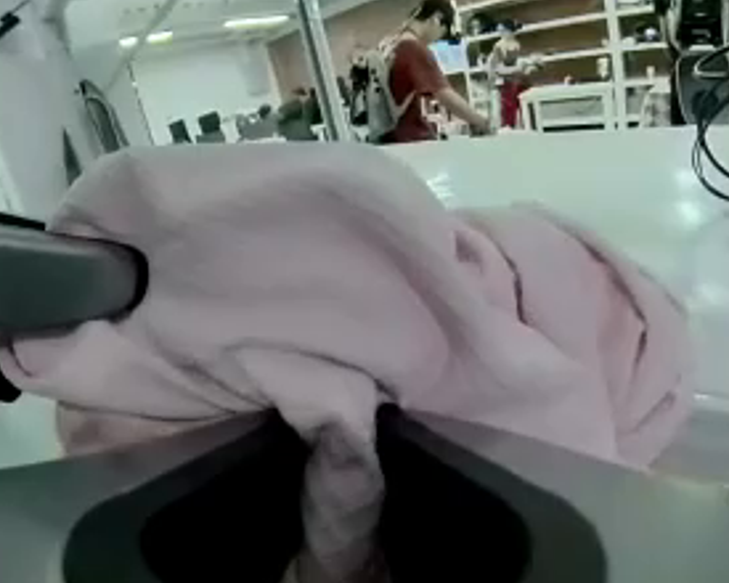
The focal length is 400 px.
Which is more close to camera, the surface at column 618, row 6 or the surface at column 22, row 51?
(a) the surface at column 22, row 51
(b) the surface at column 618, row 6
a
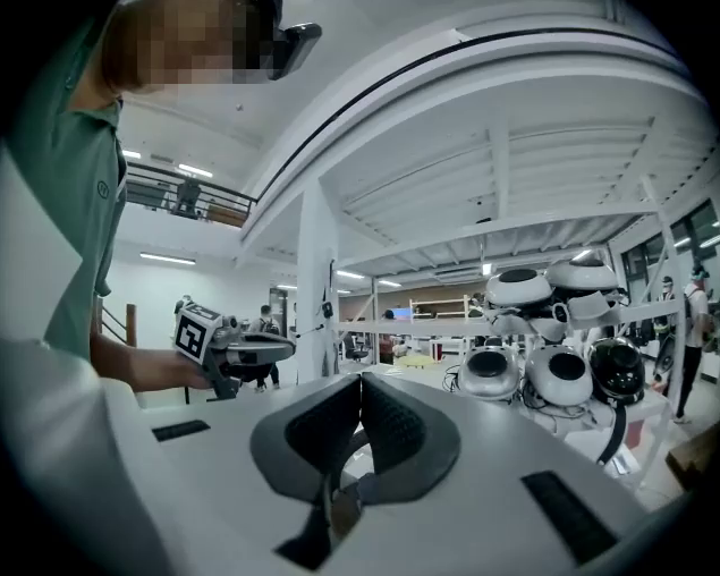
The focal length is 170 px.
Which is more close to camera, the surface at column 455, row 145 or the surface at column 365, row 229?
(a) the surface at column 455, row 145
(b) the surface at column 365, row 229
a
